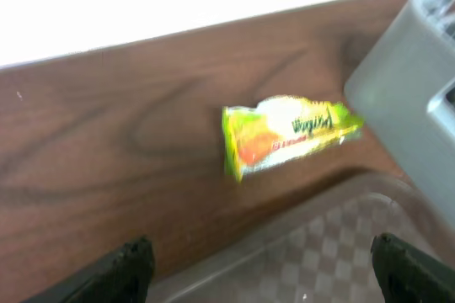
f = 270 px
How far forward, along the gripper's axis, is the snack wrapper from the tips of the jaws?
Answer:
14.6 cm
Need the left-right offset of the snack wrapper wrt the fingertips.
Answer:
1.4 cm to the right
